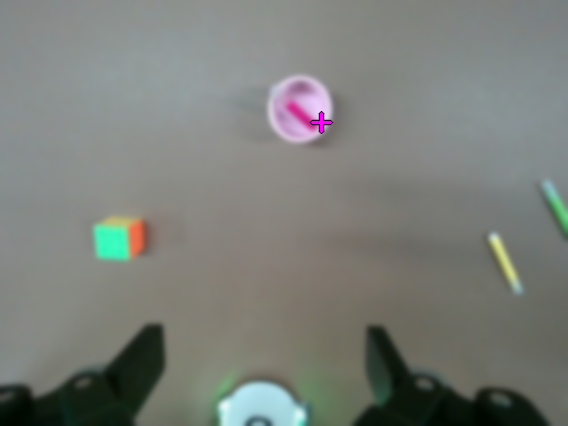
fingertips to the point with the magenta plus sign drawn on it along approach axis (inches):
15.0
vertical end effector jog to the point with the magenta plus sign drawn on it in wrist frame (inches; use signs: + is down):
-6.8
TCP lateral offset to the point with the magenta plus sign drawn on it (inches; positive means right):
+2.5
